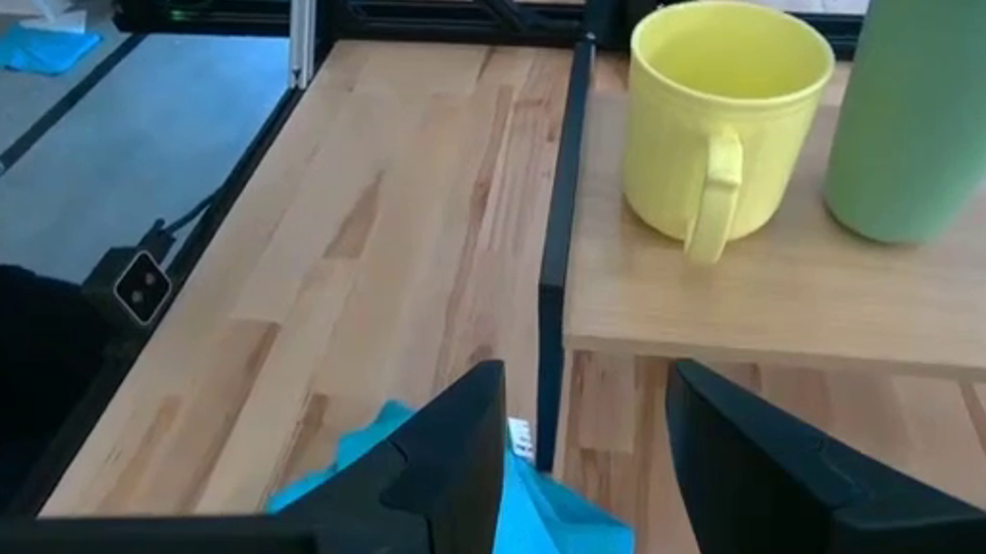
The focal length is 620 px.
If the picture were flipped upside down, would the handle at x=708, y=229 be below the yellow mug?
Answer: No.
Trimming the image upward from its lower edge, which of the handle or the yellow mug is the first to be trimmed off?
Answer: The handle.
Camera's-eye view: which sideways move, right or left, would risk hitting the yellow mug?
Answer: Right.
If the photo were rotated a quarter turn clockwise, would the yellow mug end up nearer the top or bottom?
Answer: Bottom.
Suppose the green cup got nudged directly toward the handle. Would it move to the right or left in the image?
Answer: Left.
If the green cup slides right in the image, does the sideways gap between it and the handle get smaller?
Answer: No.
